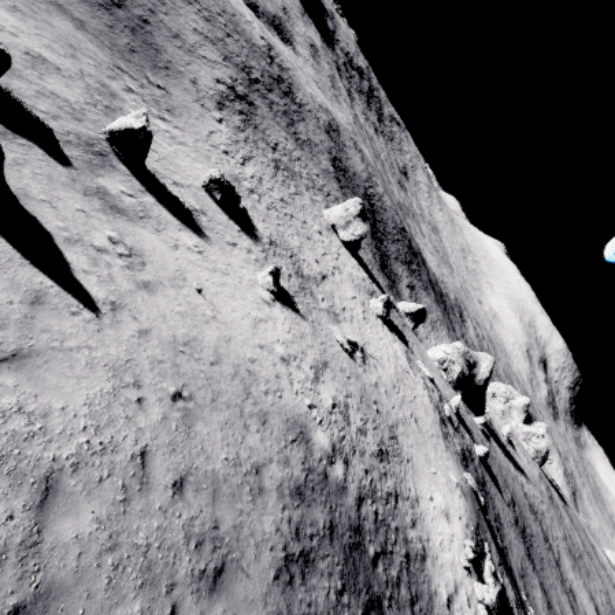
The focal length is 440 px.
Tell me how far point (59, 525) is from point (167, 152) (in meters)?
25.0

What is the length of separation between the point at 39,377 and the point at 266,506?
6693 mm

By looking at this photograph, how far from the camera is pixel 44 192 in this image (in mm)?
12080

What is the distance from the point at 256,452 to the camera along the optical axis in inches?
492

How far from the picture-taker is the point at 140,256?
14380mm

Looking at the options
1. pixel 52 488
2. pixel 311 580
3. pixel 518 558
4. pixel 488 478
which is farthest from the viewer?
pixel 488 478

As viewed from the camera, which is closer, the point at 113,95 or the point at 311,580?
the point at 311,580

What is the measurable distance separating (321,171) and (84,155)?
54.3m

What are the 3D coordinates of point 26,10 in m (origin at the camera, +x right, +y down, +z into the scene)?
(-15.08, -15.94, 22.26)

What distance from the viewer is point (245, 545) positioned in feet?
32.5

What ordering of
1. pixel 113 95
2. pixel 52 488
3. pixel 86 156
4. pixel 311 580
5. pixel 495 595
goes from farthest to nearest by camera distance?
pixel 113 95, pixel 495 595, pixel 86 156, pixel 311 580, pixel 52 488

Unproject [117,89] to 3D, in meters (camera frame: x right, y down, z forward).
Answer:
(-12.23, -13.93, 27.08)

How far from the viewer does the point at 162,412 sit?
9.95 metres

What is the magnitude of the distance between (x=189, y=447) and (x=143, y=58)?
3510 cm

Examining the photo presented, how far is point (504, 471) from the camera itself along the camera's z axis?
58162 mm

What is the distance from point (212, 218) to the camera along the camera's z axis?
2533 centimetres

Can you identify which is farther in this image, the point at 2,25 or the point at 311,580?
the point at 2,25

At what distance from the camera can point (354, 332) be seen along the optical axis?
34.3 m

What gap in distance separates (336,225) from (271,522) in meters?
46.1

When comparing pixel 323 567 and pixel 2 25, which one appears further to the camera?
pixel 2 25

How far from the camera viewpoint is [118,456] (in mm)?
8051

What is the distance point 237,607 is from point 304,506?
4672 millimetres

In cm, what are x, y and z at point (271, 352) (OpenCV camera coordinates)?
(-160, 194, 1874)
